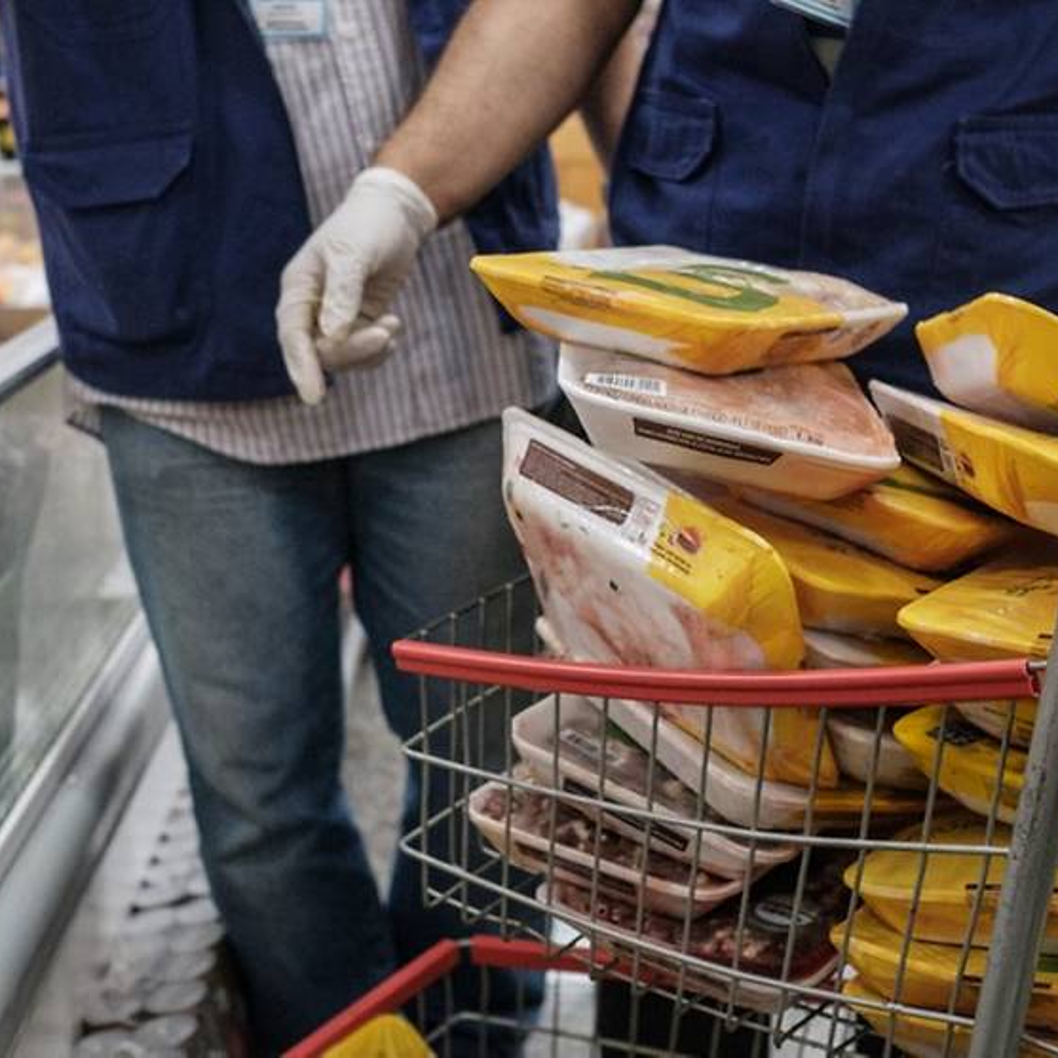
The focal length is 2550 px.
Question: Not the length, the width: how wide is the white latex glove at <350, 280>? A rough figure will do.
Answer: ~0.1 metres

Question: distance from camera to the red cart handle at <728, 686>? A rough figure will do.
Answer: ~1.4 metres

